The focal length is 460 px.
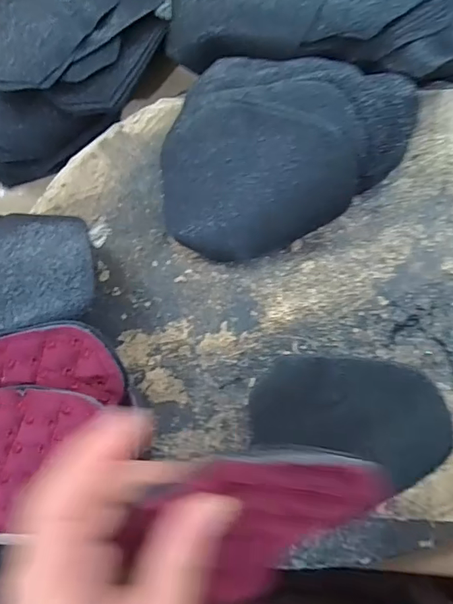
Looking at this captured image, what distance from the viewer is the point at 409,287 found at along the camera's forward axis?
0.894 feet

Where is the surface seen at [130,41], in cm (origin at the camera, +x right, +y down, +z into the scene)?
(-5.8, -15.7, 26.3)

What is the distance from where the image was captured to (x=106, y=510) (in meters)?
0.171

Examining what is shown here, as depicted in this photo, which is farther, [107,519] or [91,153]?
[91,153]

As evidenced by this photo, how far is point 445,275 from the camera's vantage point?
273mm

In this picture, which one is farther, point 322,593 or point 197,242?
point 322,593

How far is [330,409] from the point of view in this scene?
10.50 inches

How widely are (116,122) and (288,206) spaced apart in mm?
128

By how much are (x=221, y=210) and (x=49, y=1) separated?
0.528 feet

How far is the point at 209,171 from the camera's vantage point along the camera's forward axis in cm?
25.4

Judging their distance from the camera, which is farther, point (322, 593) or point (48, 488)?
point (322, 593)

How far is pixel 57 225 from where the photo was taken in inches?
10.00

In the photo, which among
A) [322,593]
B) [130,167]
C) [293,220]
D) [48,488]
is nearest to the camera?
[48,488]

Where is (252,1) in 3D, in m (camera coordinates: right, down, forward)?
(0.014, -0.163, 0.238)

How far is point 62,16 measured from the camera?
25.2 cm

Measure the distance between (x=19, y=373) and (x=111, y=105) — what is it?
17.1cm

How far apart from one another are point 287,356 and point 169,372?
0.231 ft

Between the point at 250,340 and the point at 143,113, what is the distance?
0.161 metres

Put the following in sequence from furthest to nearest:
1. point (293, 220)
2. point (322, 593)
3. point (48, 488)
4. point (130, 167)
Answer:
point (322, 593), point (130, 167), point (293, 220), point (48, 488)

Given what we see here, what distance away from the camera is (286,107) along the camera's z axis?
234 millimetres

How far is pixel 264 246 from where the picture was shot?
0.876 feet

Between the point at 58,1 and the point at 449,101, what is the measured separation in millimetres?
241

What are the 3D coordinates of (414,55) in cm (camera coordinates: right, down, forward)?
(10.1, -13.4, 24.4)
